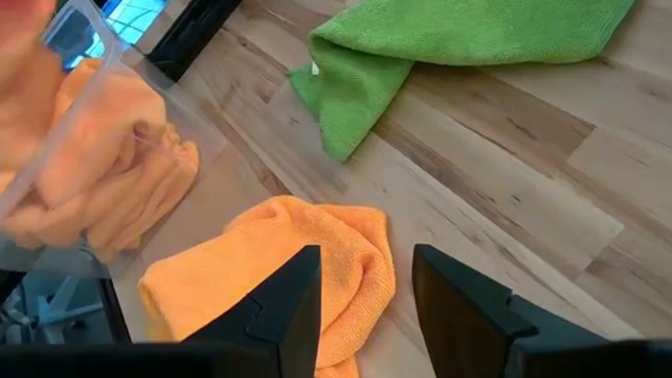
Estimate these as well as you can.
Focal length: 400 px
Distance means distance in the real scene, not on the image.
Between the spot at pixel (231, 32) and the spot at pixel (500, 45), the distance is 349 mm.
From where the picture was taken, the spot at pixel (231, 32) is about 512 mm away.
From the lens, the spot at pixel (339, 311) is about 271 mm away.
The camera is separated from the spot at pixel (79, 140) by 328 mm.
The camera is separated from the spot at pixel (520, 204) by 258 mm.
The distance from the camera to the spot at pixel (367, 6) is 333 mm.
